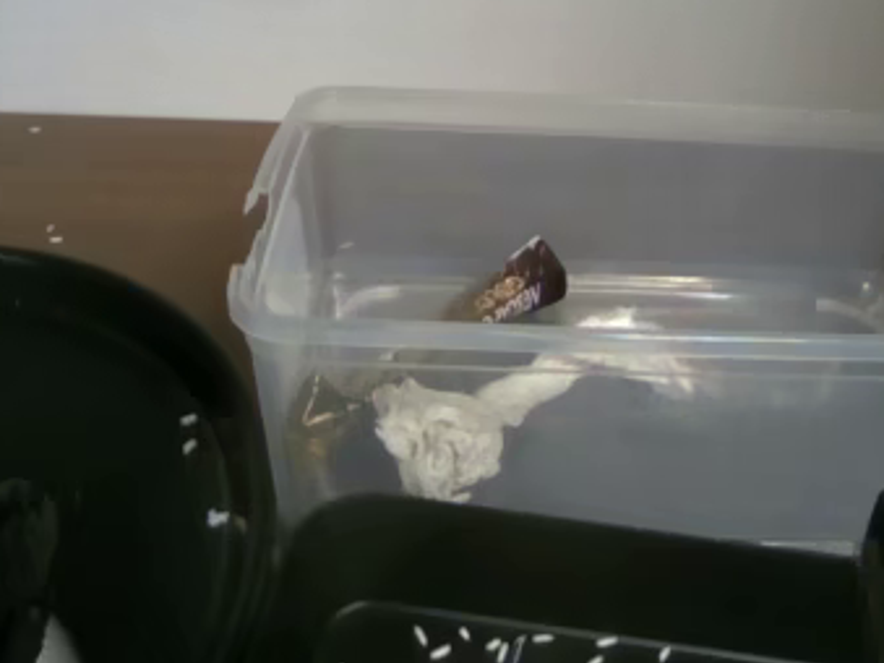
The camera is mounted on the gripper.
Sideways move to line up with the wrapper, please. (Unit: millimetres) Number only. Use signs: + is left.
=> -25
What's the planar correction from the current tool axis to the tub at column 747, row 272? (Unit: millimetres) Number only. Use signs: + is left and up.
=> [-156, -146]
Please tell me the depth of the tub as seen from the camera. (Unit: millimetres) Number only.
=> 457
